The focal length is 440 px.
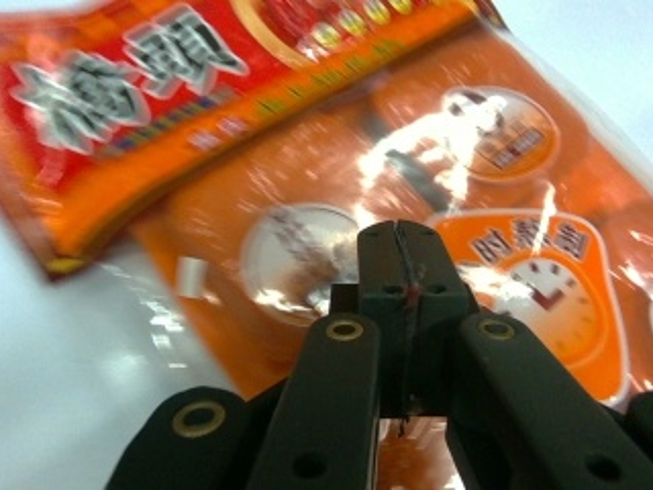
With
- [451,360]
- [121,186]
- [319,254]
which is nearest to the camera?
[451,360]

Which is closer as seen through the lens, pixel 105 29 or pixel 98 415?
pixel 98 415

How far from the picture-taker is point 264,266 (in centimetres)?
10.3

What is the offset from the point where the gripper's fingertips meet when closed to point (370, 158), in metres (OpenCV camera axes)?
(-0.004, -0.032, 0.012)

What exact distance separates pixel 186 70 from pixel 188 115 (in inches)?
0.69

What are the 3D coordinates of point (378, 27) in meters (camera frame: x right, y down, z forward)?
(0.018, -0.073, 0.147)

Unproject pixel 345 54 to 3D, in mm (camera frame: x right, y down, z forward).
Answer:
(6, -60, 140)

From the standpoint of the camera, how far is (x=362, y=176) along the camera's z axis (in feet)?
0.397

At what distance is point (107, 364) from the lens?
12.1cm

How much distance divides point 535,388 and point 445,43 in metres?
0.126

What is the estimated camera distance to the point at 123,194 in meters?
0.125

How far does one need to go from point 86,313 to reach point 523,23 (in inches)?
7.61

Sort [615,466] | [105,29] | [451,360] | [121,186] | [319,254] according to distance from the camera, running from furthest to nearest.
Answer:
[105,29], [121,186], [319,254], [451,360], [615,466]

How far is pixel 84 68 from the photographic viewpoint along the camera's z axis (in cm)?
14.0

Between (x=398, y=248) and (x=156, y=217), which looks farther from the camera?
(x=156, y=217)

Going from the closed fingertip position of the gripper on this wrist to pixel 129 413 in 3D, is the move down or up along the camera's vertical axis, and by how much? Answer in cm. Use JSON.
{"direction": "down", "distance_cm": 3.5}

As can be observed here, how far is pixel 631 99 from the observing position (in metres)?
0.166

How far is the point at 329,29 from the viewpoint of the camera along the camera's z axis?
14.9cm

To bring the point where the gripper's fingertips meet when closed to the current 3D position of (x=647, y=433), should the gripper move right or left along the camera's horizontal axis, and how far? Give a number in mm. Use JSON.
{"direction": "right", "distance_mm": 25}

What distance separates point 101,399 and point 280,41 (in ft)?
0.391

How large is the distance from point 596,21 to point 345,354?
197 mm

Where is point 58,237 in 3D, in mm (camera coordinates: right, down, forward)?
(-71, -2, 122)

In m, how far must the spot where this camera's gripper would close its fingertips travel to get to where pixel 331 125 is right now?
0.047

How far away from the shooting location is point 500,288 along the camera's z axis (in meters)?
0.103

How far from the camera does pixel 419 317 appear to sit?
76mm

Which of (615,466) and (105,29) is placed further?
(105,29)

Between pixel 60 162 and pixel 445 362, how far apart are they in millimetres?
118
